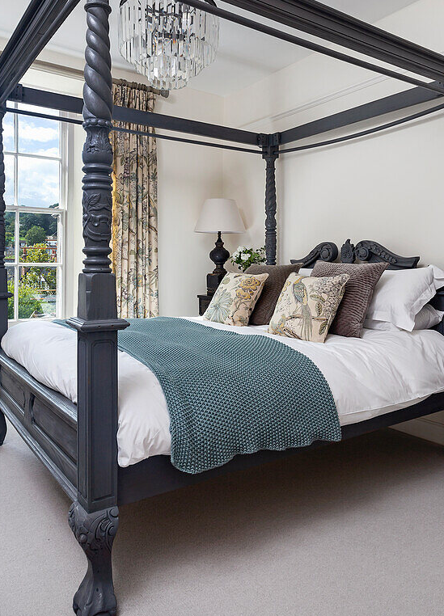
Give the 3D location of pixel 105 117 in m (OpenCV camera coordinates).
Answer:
(-0.37, -0.60, 1.63)

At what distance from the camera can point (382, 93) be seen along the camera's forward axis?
3451mm

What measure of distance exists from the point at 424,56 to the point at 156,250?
9.43 feet

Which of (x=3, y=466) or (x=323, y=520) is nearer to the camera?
(x=323, y=520)

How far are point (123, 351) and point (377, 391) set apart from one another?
1.13 m

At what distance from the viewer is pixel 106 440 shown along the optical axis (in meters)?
1.70

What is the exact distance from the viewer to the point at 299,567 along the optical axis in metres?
1.95

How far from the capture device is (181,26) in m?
2.70

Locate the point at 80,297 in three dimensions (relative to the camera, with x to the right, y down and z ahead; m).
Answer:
(-0.45, -0.04, 1.73)

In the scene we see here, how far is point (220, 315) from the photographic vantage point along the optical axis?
11.2 ft

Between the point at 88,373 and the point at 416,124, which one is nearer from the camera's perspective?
the point at 88,373

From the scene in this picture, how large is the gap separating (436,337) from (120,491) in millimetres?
1846

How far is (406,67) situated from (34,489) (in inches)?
107

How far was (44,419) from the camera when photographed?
2218 millimetres

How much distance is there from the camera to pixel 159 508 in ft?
8.13

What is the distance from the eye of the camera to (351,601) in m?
1.75

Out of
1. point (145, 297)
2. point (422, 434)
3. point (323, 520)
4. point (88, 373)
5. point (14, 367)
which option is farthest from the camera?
point (145, 297)

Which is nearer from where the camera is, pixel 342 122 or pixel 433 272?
pixel 433 272

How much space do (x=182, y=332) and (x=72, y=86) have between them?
104 inches

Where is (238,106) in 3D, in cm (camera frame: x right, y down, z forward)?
(16, -198, 494)

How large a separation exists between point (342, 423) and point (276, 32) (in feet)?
5.26

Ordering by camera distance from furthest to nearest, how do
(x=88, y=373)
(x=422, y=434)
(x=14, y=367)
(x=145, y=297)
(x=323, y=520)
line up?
(x=145, y=297), (x=422, y=434), (x=14, y=367), (x=323, y=520), (x=88, y=373)

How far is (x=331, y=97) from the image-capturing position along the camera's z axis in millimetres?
3838
